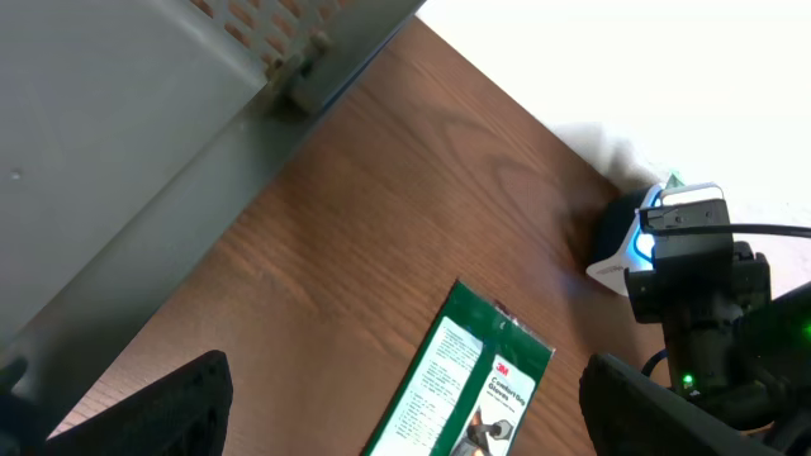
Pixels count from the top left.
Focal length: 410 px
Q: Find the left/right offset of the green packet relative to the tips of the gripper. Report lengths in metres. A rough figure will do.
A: 0.06 to the right
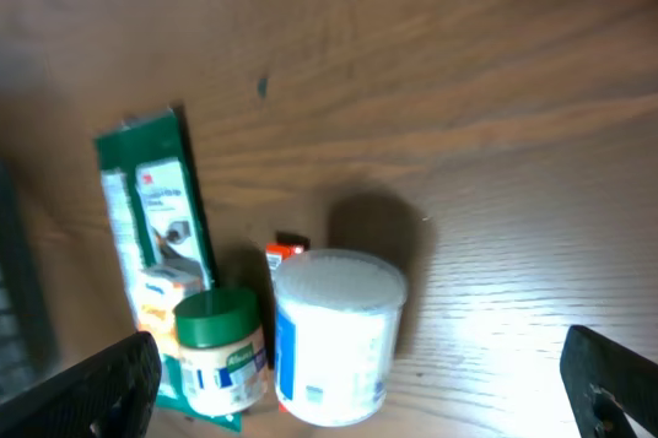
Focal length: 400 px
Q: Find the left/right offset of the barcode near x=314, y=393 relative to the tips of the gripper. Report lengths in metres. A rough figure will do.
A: 0.02 to the left
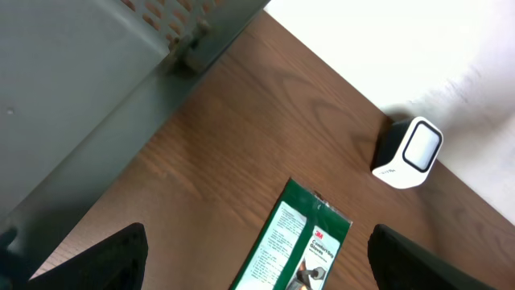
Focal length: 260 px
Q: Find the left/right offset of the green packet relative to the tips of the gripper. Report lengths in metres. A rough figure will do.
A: 0.06 to the right
